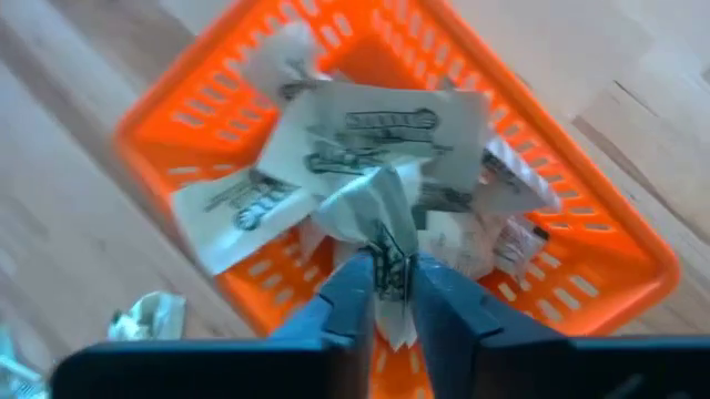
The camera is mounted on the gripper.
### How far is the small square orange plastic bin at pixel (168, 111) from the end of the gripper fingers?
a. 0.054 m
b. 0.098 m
b. 0.098 m

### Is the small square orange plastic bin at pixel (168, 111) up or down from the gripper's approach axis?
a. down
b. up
b. up

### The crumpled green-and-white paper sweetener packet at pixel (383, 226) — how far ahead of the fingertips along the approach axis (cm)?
1.7 cm.

